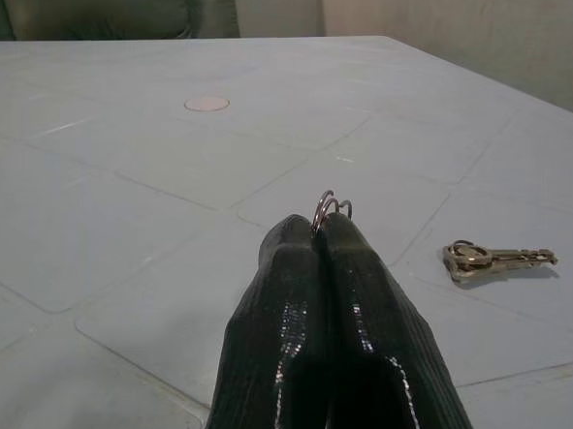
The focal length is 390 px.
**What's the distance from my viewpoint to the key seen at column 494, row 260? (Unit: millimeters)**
About 198 millimeters.

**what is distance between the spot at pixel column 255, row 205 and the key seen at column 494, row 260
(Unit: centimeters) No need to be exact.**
About 14 centimeters.

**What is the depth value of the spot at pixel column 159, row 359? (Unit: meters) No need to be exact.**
About 0.16 meters.

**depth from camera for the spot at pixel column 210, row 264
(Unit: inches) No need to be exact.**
About 8 inches.

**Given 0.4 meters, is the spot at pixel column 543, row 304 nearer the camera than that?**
Yes.

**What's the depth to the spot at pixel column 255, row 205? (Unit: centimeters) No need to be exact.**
About 25 centimeters.

